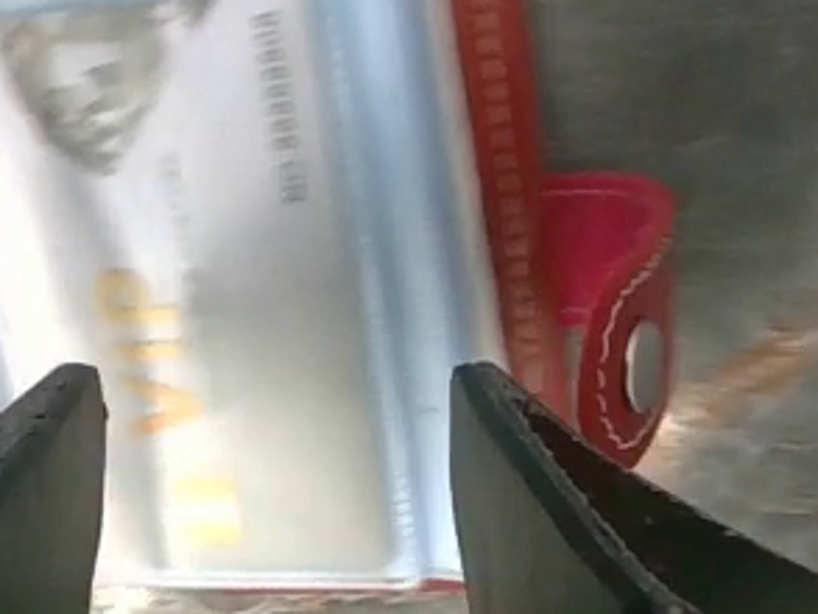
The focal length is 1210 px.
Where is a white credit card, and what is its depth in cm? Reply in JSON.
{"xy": [132, 121], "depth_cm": 16.2}
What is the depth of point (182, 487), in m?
0.18
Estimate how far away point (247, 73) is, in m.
0.16
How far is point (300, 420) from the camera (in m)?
0.17
